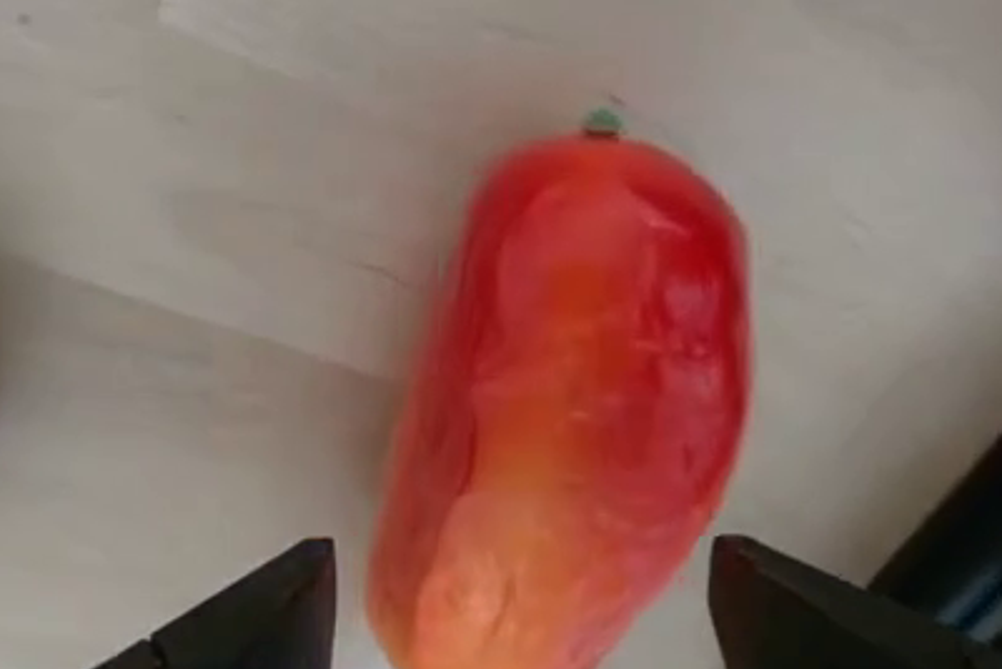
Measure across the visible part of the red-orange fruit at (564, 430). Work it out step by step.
Physical size ≈ 5.3 cm
Opposite edges: (411, 383), (724, 481)
Size in pixels = √((724 − 411)² + (481 − 383)²) = 328 px
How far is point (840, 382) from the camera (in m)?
0.181
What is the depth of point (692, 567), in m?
0.208
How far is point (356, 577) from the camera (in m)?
0.196
